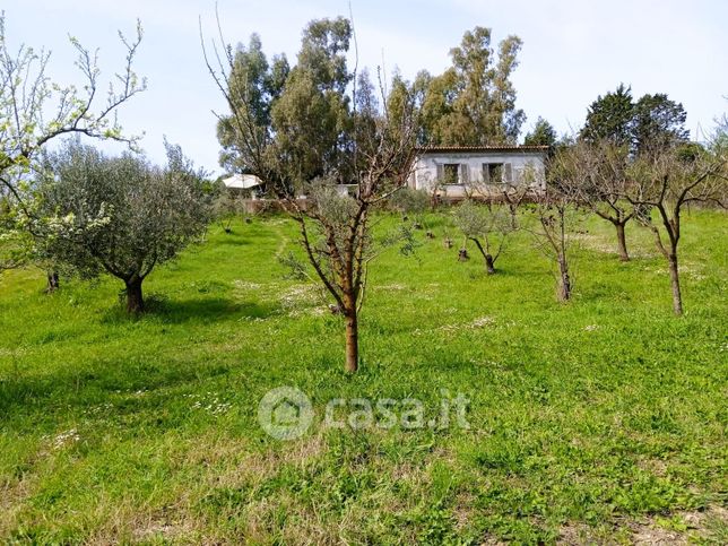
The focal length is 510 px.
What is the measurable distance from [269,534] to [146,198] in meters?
14.9

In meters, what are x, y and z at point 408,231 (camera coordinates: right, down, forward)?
(0.79, -0.74, 9.02)

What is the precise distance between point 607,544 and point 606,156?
66.4ft

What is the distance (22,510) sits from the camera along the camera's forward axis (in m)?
4.96

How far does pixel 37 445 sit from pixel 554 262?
19763mm

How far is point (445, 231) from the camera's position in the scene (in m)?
28.5

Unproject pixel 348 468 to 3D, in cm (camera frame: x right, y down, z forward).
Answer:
(-16, 209, 544)

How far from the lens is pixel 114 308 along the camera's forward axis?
1761 centimetres

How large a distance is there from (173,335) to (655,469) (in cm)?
1288

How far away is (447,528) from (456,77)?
164 feet

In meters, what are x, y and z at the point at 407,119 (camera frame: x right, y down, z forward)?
(0.72, -2.53, 8.39)

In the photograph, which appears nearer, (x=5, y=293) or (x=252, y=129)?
(x=252, y=129)

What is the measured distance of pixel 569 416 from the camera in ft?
21.8

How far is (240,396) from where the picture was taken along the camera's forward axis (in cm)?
807

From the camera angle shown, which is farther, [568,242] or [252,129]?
[568,242]

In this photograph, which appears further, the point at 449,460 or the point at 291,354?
the point at 291,354

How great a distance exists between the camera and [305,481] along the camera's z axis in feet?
17.2

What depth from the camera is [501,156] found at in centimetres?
3797

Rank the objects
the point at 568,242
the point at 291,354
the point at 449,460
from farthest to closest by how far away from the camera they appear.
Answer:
1. the point at 568,242
2. the point at 291,354
3. the point at 449,460

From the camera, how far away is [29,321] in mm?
17250

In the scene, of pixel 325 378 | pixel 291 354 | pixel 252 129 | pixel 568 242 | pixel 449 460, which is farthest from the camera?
pixel 568 242

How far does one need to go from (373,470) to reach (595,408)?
11.2 ft

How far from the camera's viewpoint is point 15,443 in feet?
22.1
